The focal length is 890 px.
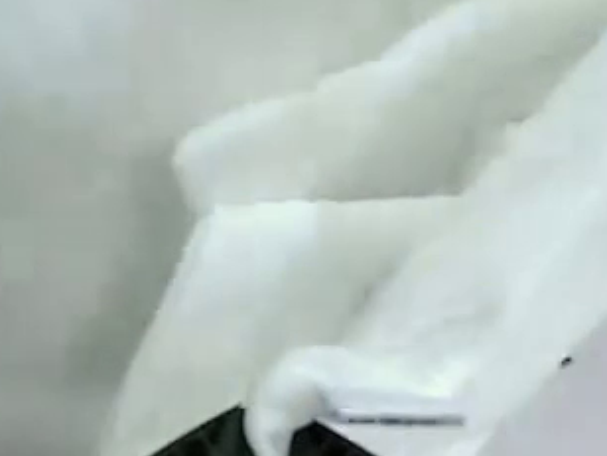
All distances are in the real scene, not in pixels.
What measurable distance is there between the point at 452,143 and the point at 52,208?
7.2cm

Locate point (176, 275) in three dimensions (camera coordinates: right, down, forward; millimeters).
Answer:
(-22, 8, 152)

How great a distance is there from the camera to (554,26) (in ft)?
0.505

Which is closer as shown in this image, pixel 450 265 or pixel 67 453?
pixel 450 265

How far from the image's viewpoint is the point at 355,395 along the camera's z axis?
139mm

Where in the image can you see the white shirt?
[337,316]

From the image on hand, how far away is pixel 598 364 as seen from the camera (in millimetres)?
196

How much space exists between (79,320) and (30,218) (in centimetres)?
2.3

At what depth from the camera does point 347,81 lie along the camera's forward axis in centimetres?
15.4

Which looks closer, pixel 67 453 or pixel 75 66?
pixel 75 66

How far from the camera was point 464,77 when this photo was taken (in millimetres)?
157

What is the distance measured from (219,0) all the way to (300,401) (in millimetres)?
64

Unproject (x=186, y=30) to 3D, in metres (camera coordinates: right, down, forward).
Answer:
(-0.019, -0.031, 0.146)

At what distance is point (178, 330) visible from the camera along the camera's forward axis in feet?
0.495

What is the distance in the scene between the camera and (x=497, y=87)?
0.158 meters

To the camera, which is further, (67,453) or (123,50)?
(67,453)

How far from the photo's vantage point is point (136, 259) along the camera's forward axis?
16.5cm
